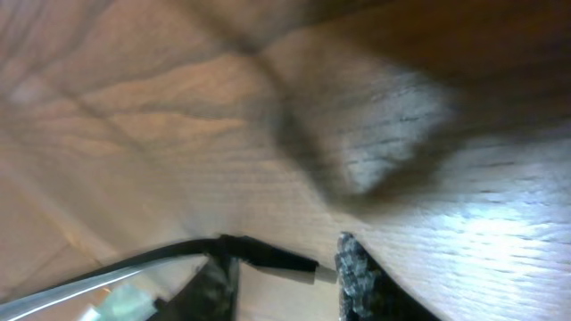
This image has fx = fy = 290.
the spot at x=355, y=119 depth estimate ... 0.074 metres
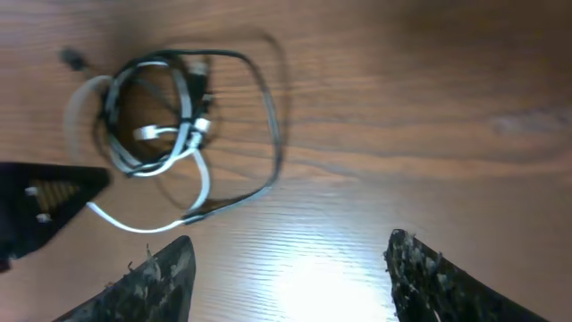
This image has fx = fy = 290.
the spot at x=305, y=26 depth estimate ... 0.257 metres
